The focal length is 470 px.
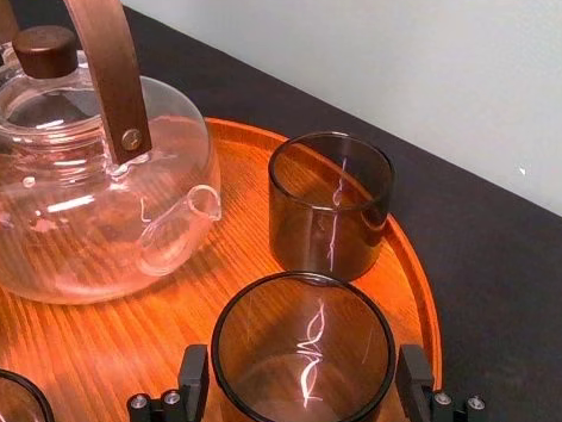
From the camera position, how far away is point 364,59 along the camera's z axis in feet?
1.286

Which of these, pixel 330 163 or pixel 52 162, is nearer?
pixel 52 162

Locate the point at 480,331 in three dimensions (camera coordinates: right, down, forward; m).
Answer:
(0.107, 0.065, 0.249)

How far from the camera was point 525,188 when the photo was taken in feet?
1.120

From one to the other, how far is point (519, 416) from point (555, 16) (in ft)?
0.748

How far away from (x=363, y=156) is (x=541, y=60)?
13.7 cm

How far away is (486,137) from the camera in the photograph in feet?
1.136

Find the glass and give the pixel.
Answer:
(303, 372)

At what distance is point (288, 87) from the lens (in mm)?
456

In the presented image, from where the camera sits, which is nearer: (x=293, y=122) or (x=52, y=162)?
(x=52, y=162)

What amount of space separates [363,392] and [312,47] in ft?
1.081

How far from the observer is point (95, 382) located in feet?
0.721

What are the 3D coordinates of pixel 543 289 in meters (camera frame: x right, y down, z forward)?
(0.155, 0.046, 0.271)

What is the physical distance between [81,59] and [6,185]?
71 millimetres

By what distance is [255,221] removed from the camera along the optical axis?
30.6 cm

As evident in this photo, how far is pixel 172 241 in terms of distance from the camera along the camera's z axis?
0.740ft

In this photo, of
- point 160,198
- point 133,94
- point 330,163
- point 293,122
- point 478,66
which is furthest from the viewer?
point 293,122

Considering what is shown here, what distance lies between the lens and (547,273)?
280 millimetres
